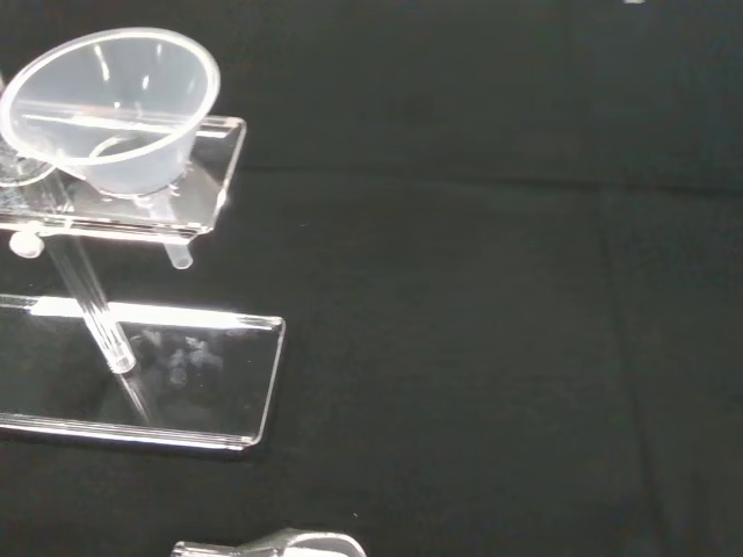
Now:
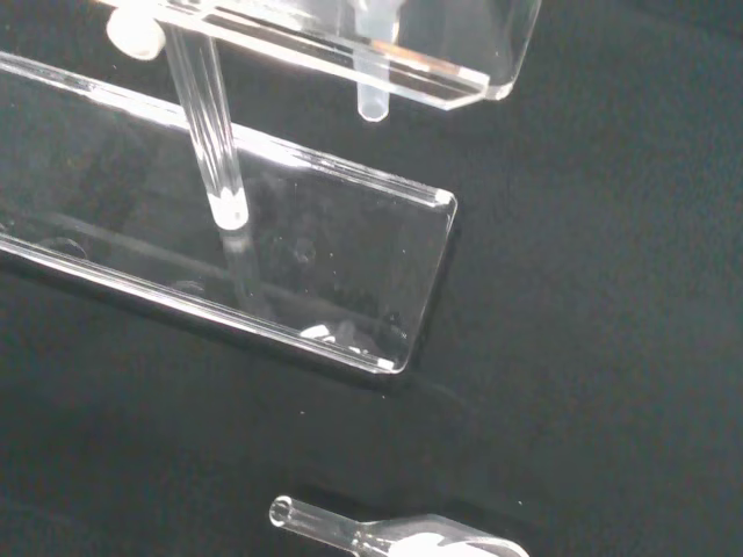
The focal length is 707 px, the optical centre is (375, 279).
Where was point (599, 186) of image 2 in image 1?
[384, 292]
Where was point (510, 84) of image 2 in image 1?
[214, 228]
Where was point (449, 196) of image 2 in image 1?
[279, 319]
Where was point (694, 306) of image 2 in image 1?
[459, 356]
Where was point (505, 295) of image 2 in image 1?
[327, 376]
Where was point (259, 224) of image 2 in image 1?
[144, 365]
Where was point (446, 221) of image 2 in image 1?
[278, 336]
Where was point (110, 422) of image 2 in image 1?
[48, 523]
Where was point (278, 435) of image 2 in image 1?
[172, 506]
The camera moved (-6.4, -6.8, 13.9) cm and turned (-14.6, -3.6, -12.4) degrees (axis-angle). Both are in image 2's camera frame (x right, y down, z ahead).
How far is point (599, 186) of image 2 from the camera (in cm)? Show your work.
Same point in image 1: (384, 292)
Lens distortion: small
Without the rotation = (384, 292) rotated by (14.6, 3.6, 12.4) degrees = (446, 116)
Parallax in x = 446 - 599 = -153 px
Pixels from centre = 446 - 375 = 71 px
Depth = (focal length * move right - pixels from centre * move ahead) / parallax = (707 * (-6.4) - 71 * 13.9) / (-153) = (-4524.8 - 986.9) / (-153) = -5511.7 / (-153) = 36.0 cm
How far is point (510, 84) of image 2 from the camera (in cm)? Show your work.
Same point in image 1: (214, 228)
Lens distortion: small
Without the rotation = (214, 228) rotated by (14.6, 3.6, 12.4) degrees = (287, 11)
Parallax in x = 287 - 510 = -223 px
Pixels from centre = 287 - 375 = -88 px
Depth = (focal length * move right - pixels from centre * move ahead) / parallax = (707 * (-6.4) - (-88) * 13.9) / (-223) = (-4524.8 - (-1223.2)) / (-223) = -3301.6 / (-223) = 14.8 cm
